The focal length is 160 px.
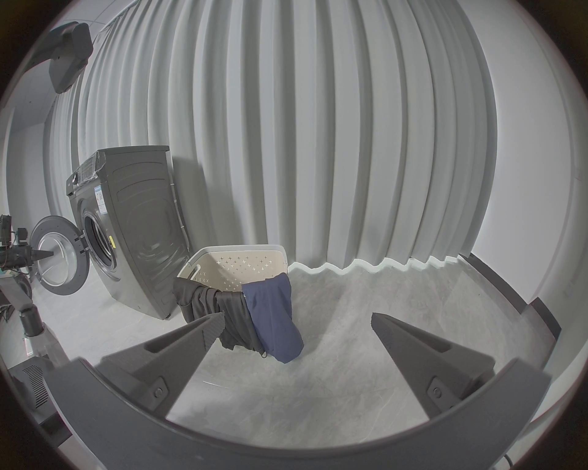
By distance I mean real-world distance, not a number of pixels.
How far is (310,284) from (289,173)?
0.654 meters

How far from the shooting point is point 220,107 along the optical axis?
0.693 metres

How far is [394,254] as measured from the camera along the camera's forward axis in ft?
3.358

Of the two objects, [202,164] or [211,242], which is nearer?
[202,164]

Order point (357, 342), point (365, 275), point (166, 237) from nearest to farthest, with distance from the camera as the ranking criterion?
point (357, 342)
point (166, 237)
point (365, 275)

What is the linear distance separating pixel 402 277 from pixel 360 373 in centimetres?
71.2

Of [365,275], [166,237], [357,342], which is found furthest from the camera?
[365,275]

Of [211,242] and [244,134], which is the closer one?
[244,134]

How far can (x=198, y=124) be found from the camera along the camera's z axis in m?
0.701

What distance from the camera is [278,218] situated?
2.899ft

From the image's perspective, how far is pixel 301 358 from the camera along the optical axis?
1.731 ft

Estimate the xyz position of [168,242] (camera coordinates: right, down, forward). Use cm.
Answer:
(-66.4, 4.6, 70.3)

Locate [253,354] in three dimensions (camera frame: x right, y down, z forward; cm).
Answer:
(-16.5, 49.3, 54.0)

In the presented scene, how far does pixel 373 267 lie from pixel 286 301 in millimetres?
818

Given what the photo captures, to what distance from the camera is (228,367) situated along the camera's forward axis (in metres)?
0.480

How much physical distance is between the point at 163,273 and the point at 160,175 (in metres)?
0.492

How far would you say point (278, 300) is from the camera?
426 mm

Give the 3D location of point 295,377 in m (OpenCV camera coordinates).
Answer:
(0.006, 0.526, 0.458)

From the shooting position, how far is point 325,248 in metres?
1.027

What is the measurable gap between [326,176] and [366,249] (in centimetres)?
56.3

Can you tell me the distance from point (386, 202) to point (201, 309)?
1.018 metres

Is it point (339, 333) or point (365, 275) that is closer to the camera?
point (339, 333)

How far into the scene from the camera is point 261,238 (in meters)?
0.996
